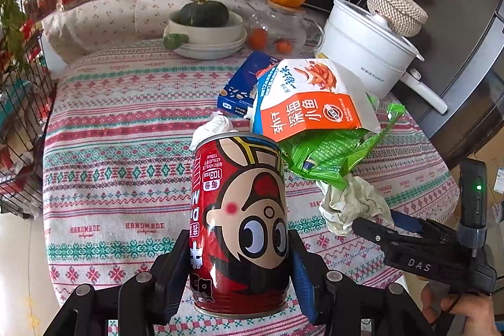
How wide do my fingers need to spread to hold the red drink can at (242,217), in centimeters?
Roughly 4.3 cm.
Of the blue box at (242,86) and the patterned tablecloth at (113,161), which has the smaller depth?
Going with the patterned tablecloth.
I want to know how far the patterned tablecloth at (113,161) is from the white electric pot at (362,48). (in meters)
0.479 m
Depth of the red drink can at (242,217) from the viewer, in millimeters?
I'd say 86 mm.
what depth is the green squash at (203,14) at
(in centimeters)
I'd estimate 32.0 cm.
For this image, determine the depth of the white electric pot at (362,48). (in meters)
0.329 m, roughly.
